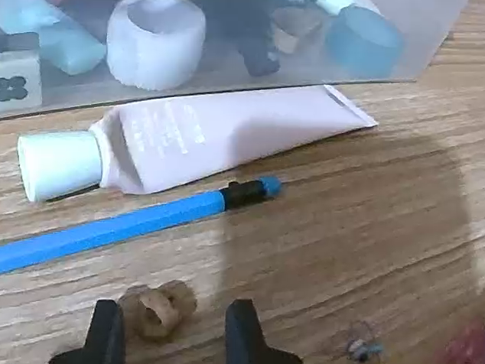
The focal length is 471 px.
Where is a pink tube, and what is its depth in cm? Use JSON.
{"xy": [200, 143], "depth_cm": 16.3}
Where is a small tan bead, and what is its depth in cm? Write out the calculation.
Pixel: (158, 307)
Opposite edges: (155, 286), (162, 341)
Size in the image = sqrt((162 - 155)**2 + (341 - 286)**2) = 55 px
Real size ~ 1.6 cm
Depth = focal length * real size / size in the image = 471 * 1.6 / 55 = 13.7 cm
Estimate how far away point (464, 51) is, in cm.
26.2
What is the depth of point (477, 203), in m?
0.181
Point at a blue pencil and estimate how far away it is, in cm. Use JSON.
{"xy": [70, 242], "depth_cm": 13.9}
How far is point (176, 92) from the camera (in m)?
0.188
